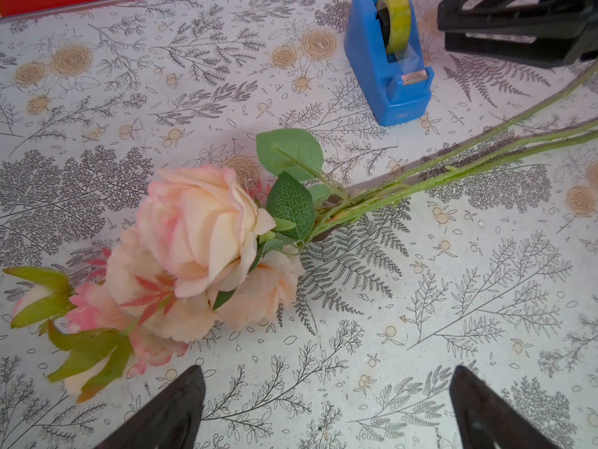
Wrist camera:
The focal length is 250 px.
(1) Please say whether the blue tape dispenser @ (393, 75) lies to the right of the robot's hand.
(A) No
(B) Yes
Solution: B
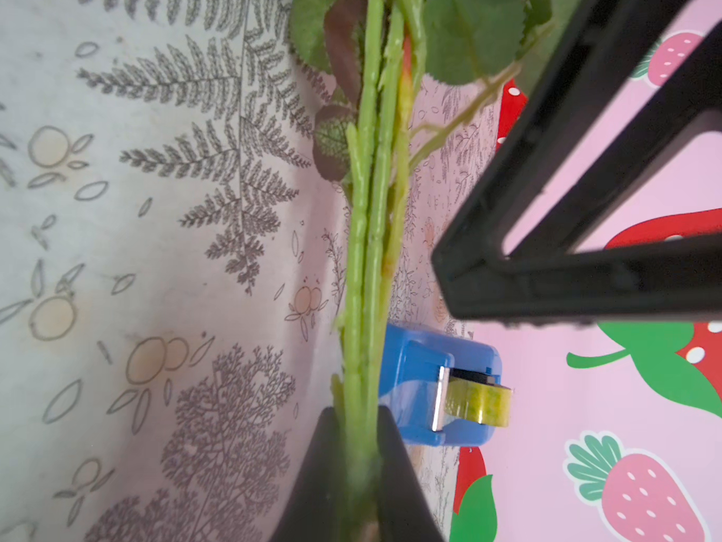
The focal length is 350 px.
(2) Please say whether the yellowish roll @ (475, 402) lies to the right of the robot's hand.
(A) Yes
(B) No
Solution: A
